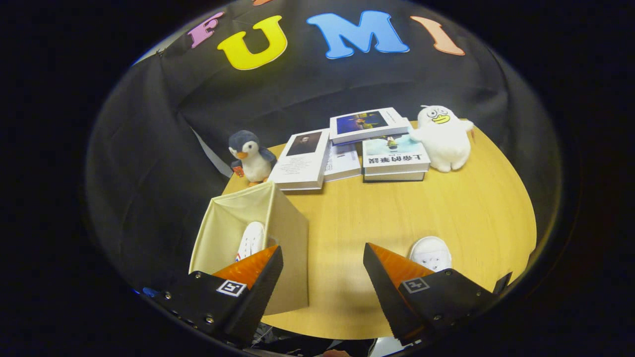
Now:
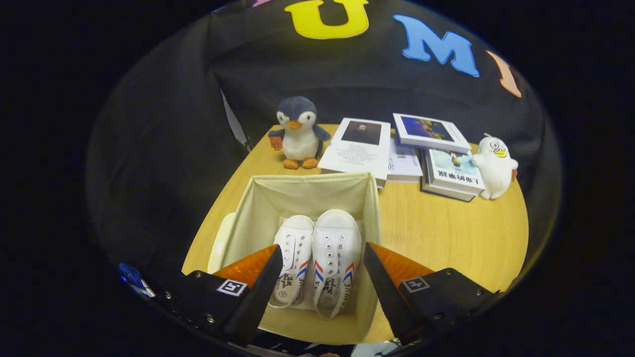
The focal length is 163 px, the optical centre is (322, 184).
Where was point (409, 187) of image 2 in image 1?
[351, 181]
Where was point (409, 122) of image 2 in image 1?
[342, 121]
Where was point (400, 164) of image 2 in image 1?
[338, 163]
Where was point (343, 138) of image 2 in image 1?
[288, 153]
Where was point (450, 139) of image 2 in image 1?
[384, 124]
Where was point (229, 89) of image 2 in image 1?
[201, 129]
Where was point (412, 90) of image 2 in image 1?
[348, 89]
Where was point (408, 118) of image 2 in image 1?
[343, 118]
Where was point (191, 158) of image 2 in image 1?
[185, 195]
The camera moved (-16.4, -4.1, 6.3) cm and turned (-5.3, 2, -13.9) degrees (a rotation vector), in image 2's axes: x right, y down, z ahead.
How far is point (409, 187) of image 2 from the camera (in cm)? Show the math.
In image 1: (351, 181)
Lens distortion: too large to triangulate
Depth by eye ≈ 39.7 cm
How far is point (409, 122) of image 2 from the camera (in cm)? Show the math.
In image 1: (342, 121)
Lens distortion: too large to triangulate
Depth by eye ≈ 43.9 cm
